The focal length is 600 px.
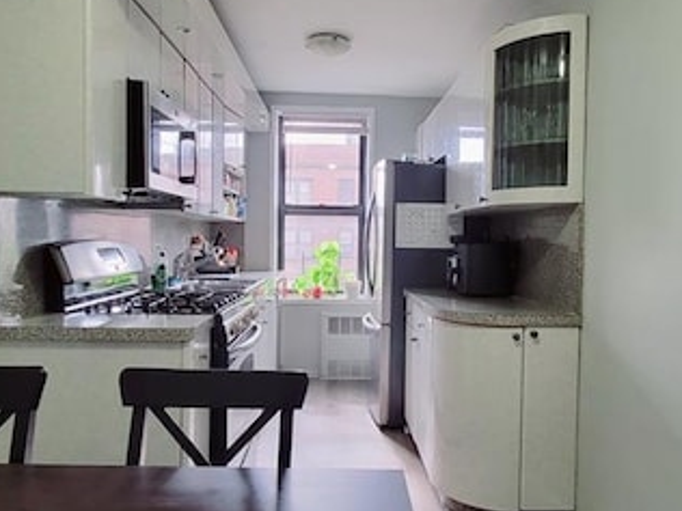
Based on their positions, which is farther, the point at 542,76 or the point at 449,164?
the point at 449,164

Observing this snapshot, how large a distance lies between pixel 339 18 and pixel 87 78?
161 cm

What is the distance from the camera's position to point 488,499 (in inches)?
96.0

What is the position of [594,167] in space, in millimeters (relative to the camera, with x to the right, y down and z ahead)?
(971, -339, 2254)

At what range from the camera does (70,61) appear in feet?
6.47

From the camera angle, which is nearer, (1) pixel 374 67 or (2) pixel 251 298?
(2) pixel 251 298

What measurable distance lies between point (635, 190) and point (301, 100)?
3.50 meters

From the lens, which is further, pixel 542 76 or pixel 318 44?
pixel 318 44

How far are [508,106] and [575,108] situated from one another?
1.04 ft

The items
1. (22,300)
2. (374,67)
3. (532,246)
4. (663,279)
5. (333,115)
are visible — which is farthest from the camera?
(333,115)

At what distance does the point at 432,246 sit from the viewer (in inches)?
143

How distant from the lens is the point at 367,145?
510 centimetres

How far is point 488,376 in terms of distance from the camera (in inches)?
94.3

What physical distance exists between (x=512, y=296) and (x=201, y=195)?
177 cm

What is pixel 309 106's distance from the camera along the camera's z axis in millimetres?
5006

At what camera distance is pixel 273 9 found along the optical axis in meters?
3.07

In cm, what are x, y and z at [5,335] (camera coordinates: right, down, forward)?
(-112, 27, 203)

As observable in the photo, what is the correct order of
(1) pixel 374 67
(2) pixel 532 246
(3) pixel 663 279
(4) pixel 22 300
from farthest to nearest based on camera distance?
1. (1) pixel 374 67
2. (2) pixel 532 246
3. (4) pixel 22 300
4. (3) pixel 663 279

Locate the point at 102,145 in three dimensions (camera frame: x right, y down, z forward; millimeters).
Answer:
(-825, -383, 2080)

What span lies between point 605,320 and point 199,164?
206 cm

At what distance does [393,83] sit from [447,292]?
76.8 inches

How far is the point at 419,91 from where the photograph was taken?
485cm

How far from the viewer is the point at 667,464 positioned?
176cm
